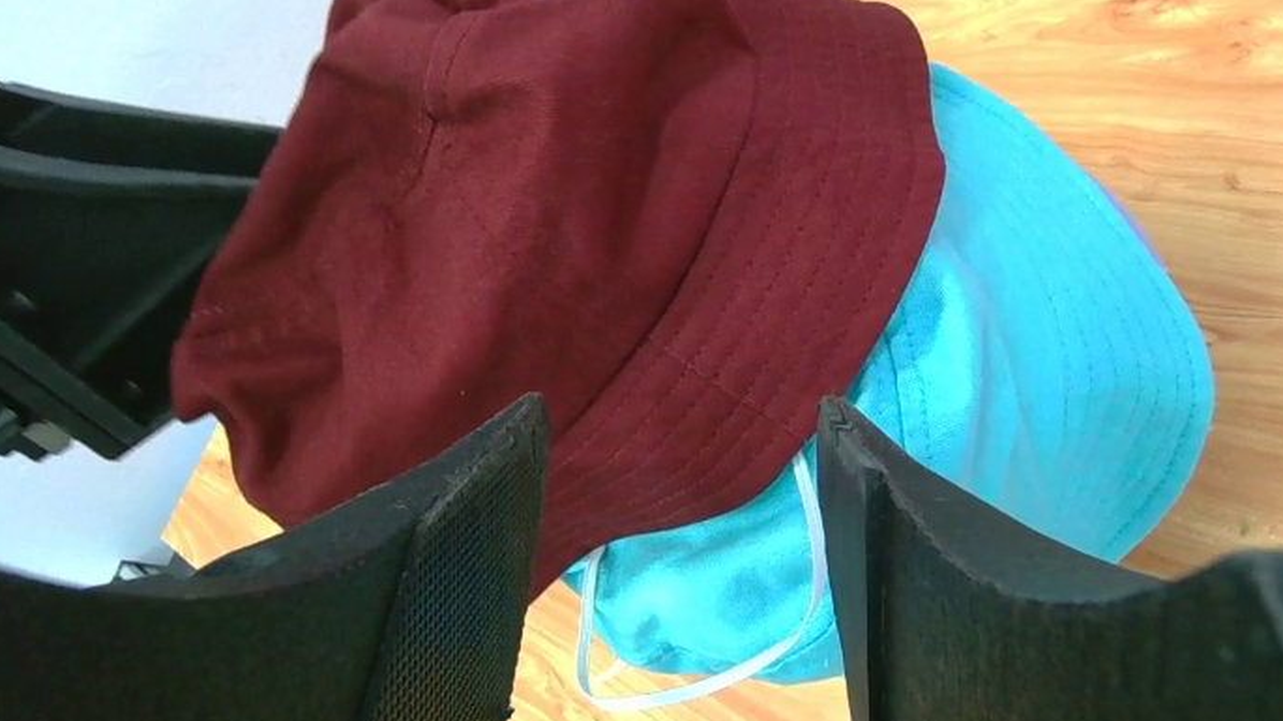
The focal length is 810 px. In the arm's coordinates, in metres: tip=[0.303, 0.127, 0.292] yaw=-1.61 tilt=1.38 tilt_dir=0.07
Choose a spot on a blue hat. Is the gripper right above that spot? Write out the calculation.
Blue hat: pixel (1036, 388)
Going straight down, the gripper lands at: (777, 469)
Offset right in the picture ≈ 0.050 m
Offset up in the picture ≈ 0.030 m
Picture right, in the arm's axes = (cos(yaw), sin(yaw)) = (cos(-1.61), sin(-1.61)) = (-0.039, -0.999)
Picture up, in the arm's axes = (-sin(yaw), cos(yaw)) = (0.999, -0.039)
Move = offset right · picture right + offset up · picture up = 0.050 · (-0.039, -0.999) + 0.030 · (0.999, -0.039) = (0.028, -0.051) m
Goal = tip + move = (0.303, 0.127) + (0.028, -0.051) = (0.331, 0.076) m
Distance to move = √(0.028² + (-0.051)²) = 0.058 m
Lined up (within 0.02 m)? 0.058 ≥ 0.02, so no
